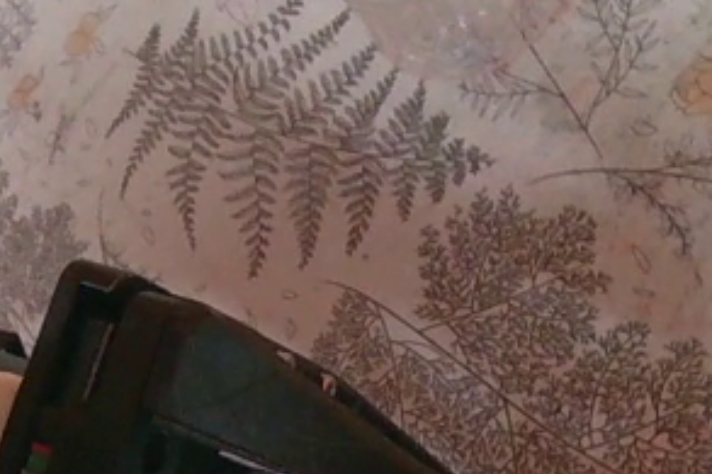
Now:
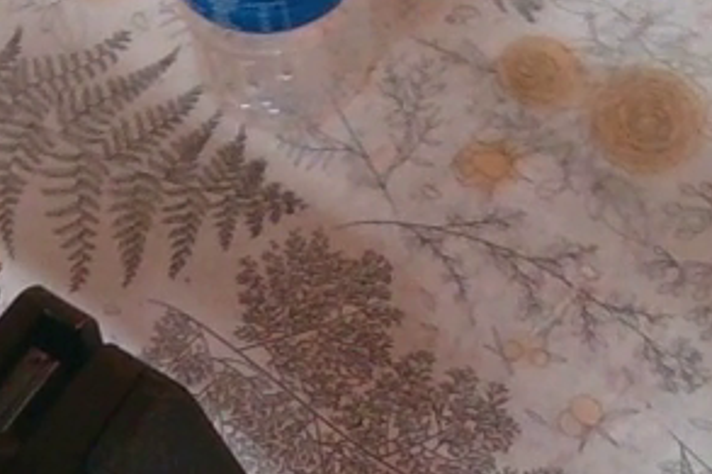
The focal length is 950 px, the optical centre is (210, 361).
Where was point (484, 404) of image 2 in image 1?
out of view
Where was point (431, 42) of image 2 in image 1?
out of view
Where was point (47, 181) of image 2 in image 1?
[224, 164]
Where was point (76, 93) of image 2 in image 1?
[251, 69]
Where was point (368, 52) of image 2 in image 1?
out of view
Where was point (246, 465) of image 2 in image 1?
[429, 458]
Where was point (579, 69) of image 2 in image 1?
out of view
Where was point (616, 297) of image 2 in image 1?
out of view
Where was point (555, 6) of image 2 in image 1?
out of view
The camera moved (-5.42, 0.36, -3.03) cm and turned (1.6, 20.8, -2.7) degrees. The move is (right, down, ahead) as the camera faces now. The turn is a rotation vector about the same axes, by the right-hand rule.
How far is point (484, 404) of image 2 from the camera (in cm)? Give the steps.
Same point in image 1: out of view, so can't triangulate
Depth ~ 31.4 cm
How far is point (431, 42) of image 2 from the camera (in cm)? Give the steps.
Same point in image 1: out of view, so can't triangulate
Depth ~ 34.4 cm
